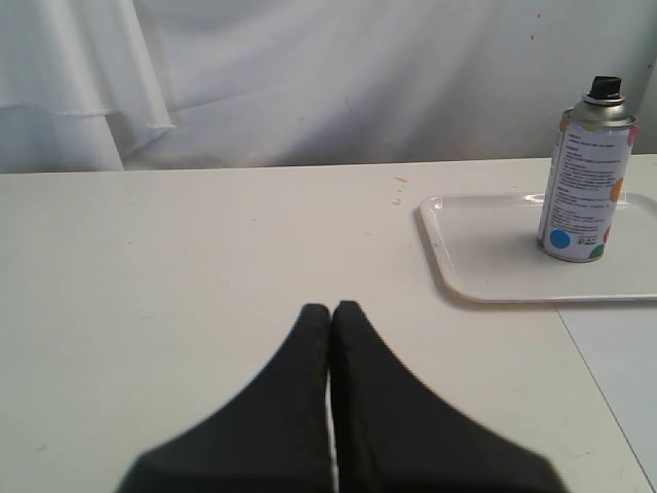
The true length of the can at (596, 136), not its pixel size, is 0.163 meters.
The tray at (489, 256) and the can at (596, 136) differ in depth, and the closer of them is the can.
